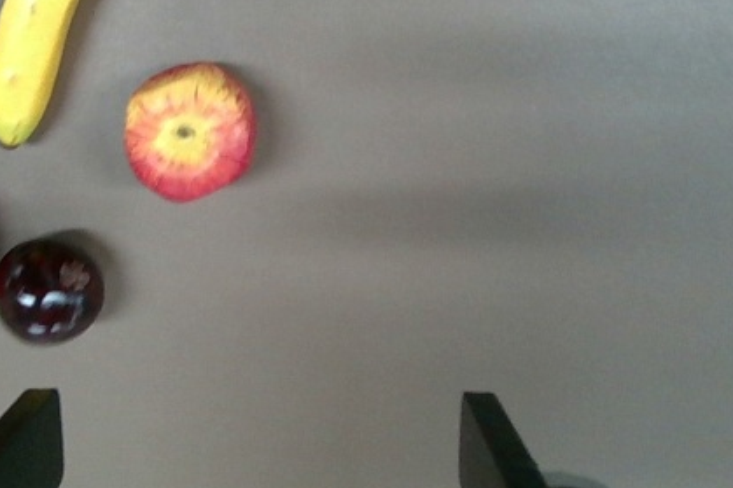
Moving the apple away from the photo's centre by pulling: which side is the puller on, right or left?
left
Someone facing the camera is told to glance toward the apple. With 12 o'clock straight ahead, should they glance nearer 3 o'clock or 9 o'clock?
3 o'clock
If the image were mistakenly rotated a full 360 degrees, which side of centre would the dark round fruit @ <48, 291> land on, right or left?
left
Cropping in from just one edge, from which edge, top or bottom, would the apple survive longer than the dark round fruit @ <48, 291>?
bottom
